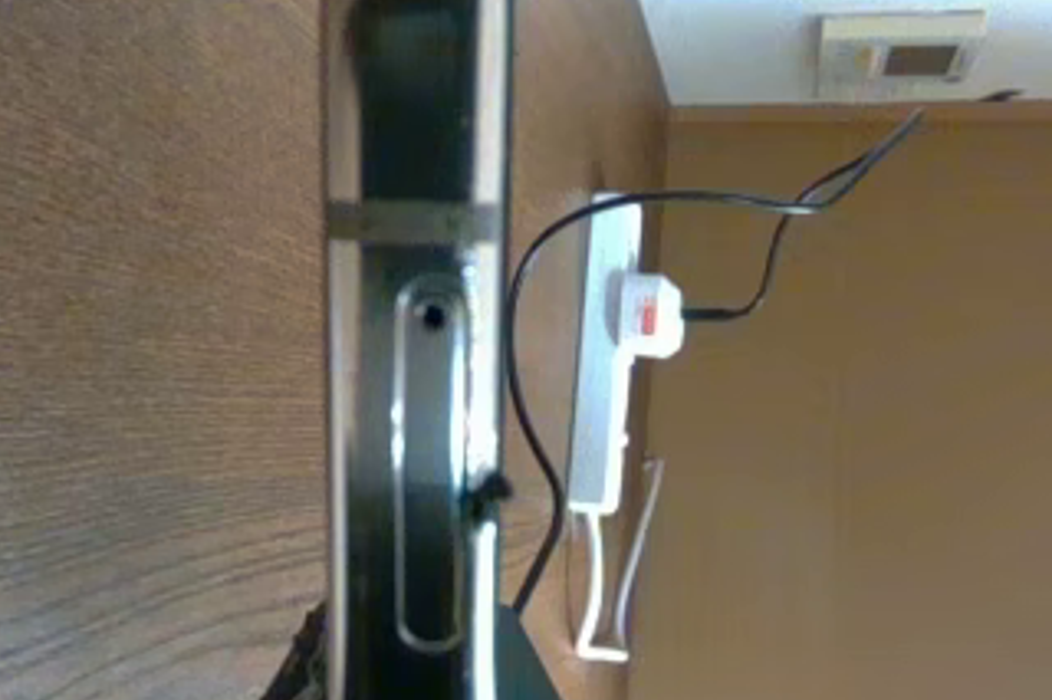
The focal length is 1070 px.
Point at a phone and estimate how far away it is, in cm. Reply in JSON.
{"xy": [415, 18], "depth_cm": 6.5}
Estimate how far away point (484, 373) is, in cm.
6.9
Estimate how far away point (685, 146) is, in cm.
109.3
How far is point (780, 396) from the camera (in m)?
1.019
